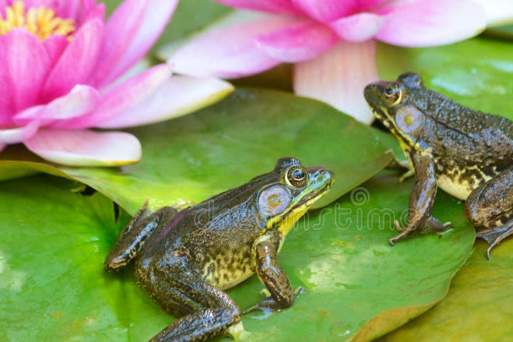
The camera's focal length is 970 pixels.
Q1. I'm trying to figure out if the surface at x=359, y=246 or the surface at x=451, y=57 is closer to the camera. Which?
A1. The surface at x=359, y=246 is in front.

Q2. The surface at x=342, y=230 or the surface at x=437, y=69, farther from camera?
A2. It would be the surface at x=437, y=69.

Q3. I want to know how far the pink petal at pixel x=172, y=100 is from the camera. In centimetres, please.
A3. The depth is 33.8 cm.

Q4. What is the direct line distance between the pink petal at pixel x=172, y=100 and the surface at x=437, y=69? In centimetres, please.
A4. Estimated: 10.2 cm.

